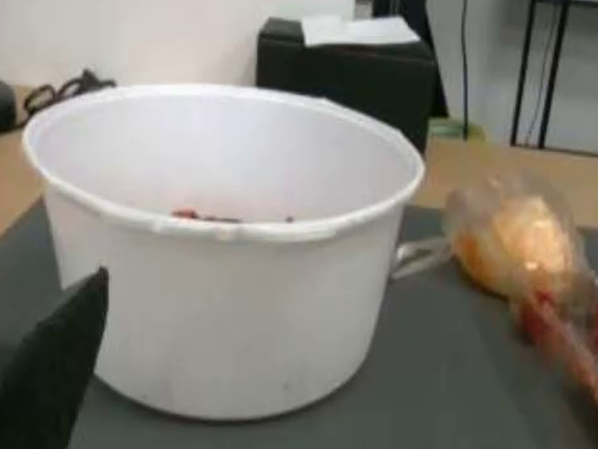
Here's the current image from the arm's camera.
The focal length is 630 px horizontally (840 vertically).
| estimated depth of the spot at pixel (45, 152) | 13.8 in |
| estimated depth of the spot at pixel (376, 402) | 13.5 in |
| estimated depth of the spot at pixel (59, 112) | 15.3 in |
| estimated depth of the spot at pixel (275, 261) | 10.9 in |
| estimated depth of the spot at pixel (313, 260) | 11.2 in |
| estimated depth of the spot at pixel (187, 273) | 10.8 in |
